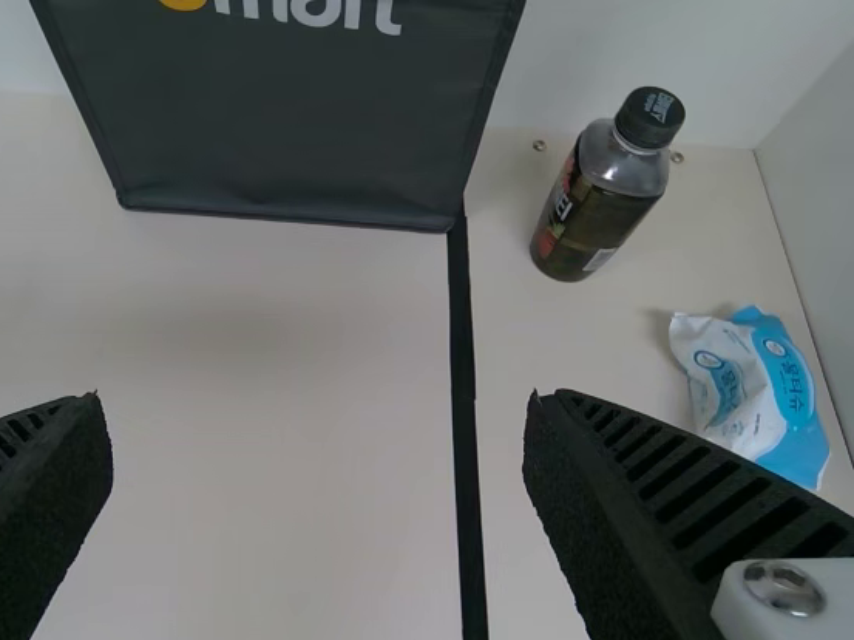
(1) Scrolling through this picture from its lower end, which of the packet at pixel (759, 396) or the bottle at pixel (601, 201) do you come across first?
Solution: The packet
(2) To grab the bottle at pixel (601, 201) from the side while staying clear of the packet at pixel (759, 396), approach from its right or left side, camera's view?
Solution: Left
(3) If paint floods the photo upward from the bottom, does the bottle at pixel (601, 201) stay clear of it longer than the packet at pixel (759, 396)?
Solution: Yes
(4) If you trim the photo inward from its right edge, which gets cut off first, the packet at pixel (759, 396) or the bottle at pixel (601, 201)?
Solution: The packet
